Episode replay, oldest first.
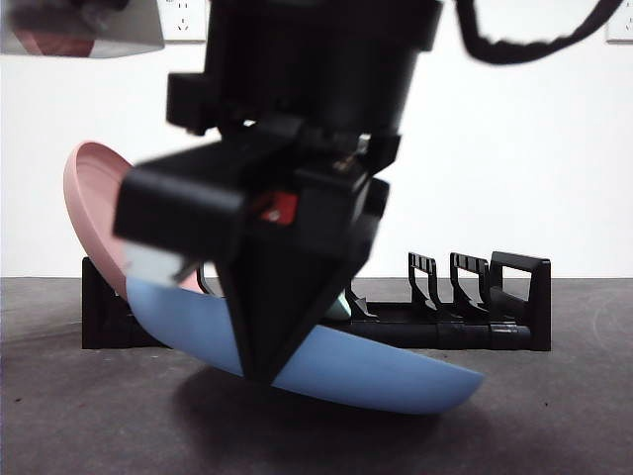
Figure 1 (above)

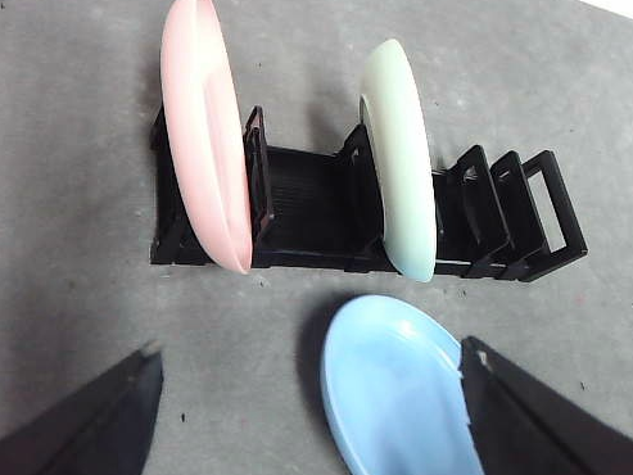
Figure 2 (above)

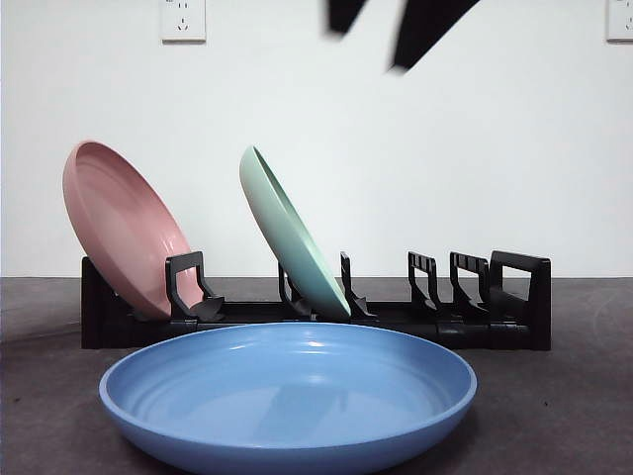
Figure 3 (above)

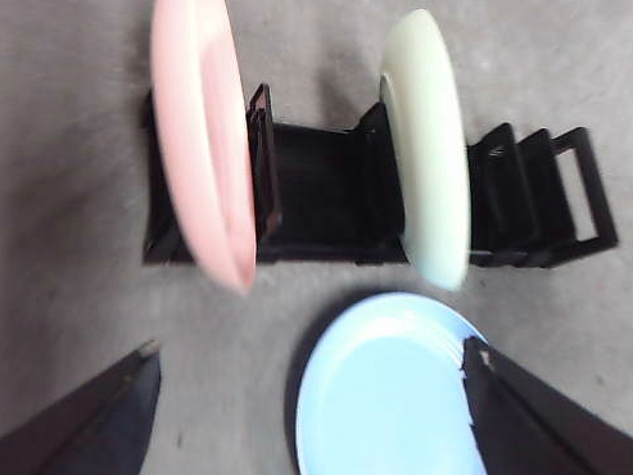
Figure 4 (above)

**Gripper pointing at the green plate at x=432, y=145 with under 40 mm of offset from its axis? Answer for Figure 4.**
no

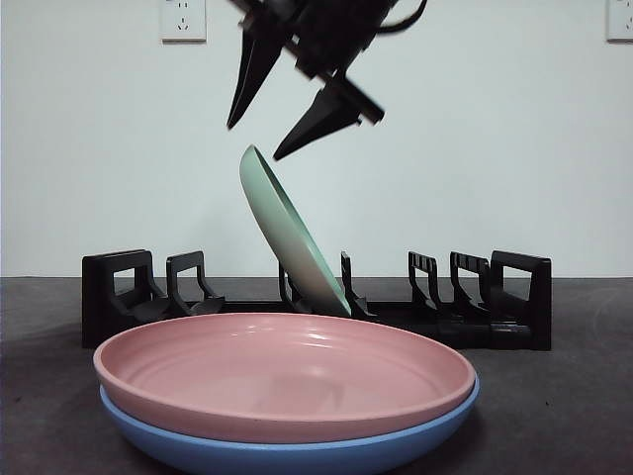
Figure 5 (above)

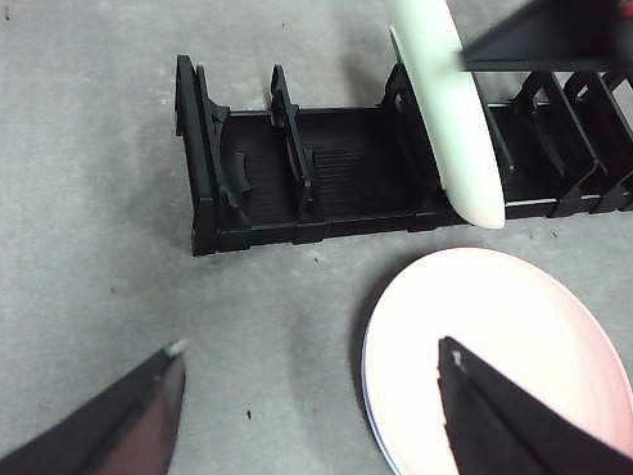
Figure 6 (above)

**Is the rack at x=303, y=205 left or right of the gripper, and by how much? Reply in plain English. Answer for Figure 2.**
Taken left-right from the claw, the rack at x=303, y=205 is located 9 mm left.

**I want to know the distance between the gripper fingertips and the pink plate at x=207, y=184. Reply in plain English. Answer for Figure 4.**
Measured at the fingertips, my distance to the pink plate at x=207, y=184 is 161 mm.

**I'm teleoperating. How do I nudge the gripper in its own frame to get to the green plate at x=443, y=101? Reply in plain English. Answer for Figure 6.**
For the jaws to reach the green plate at x=443, y=101, they need to travel 73 mm right, 17 mm up and 225 mm forward.

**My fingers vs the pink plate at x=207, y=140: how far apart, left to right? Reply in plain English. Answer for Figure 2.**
The arm's lateral step to align the jaws with the pink plate at x=207, y=140 is 59 mm left.

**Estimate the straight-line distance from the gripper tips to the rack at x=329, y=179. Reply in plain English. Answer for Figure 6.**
The rack at x=329, y=179 lies roughly 350 mm from the fingertips.

